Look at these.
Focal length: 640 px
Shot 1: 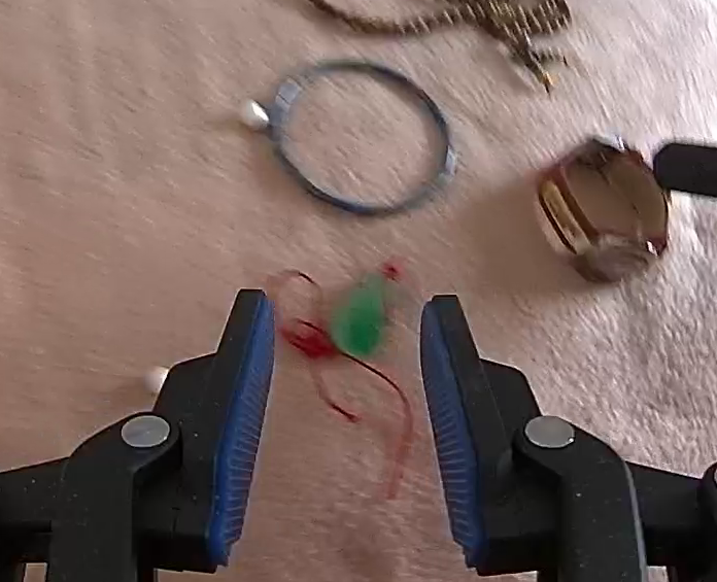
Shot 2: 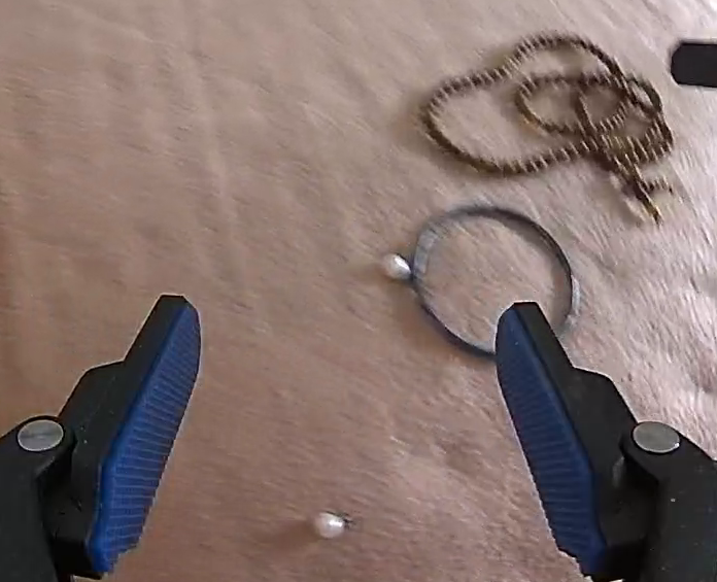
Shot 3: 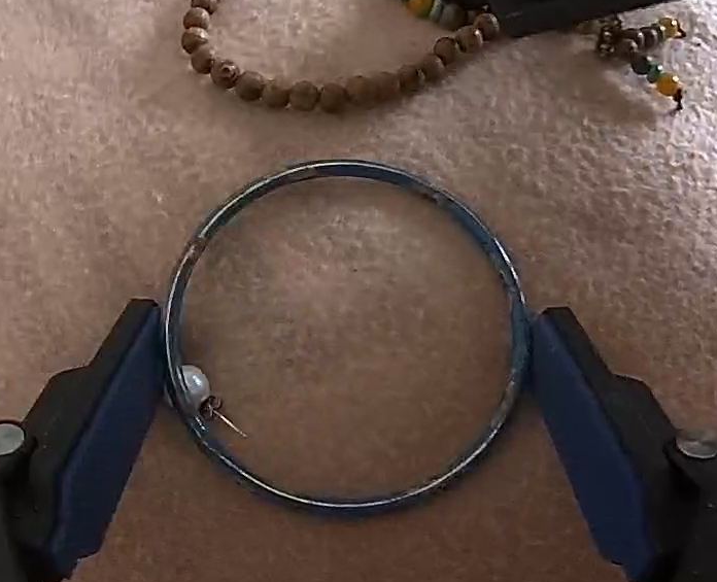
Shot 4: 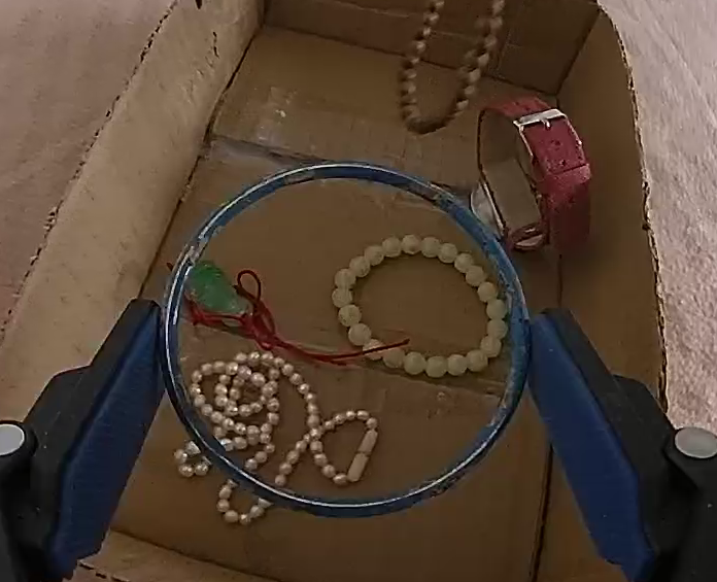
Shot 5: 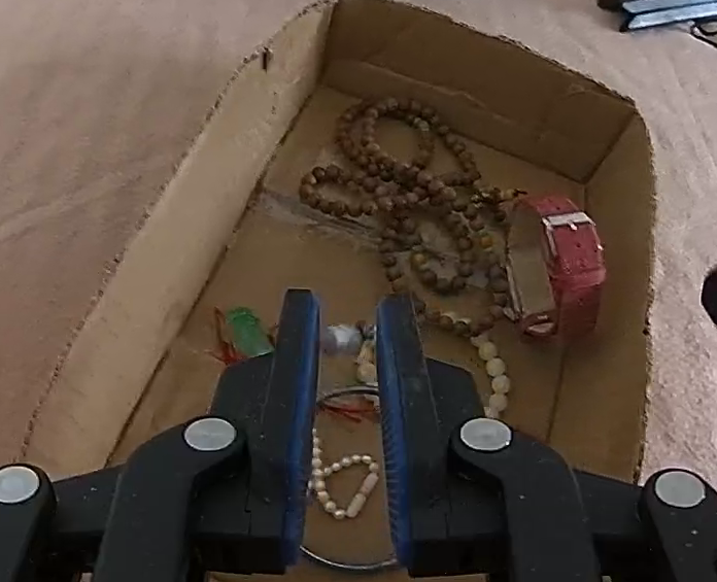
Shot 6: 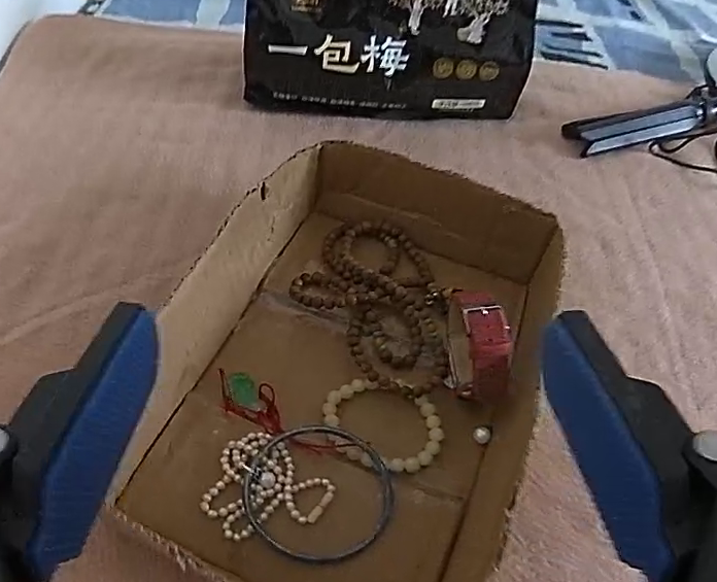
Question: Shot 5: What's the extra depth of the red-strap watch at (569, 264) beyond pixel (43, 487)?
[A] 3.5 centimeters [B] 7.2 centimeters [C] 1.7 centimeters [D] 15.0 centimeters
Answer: D

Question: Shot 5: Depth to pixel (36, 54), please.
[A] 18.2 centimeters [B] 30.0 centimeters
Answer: B

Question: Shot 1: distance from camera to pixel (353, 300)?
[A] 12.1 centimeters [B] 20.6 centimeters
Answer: B

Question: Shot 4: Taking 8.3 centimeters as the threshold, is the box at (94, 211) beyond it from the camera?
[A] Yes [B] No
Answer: A

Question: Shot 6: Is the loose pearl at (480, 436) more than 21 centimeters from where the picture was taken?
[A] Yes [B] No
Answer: A

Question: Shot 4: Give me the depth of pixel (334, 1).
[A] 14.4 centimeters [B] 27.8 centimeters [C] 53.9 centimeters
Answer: B

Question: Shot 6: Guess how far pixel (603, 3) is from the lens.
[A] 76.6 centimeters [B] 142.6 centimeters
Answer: A

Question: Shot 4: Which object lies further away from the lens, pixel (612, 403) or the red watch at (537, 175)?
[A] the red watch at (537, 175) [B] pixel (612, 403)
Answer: A

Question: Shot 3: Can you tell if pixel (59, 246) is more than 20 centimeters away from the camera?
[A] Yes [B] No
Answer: B

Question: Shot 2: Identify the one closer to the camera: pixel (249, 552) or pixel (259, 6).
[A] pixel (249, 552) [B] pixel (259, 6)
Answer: A

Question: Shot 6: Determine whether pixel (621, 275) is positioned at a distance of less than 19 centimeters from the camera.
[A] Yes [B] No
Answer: B

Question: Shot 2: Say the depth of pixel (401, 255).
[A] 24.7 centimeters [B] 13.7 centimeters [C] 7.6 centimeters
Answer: A

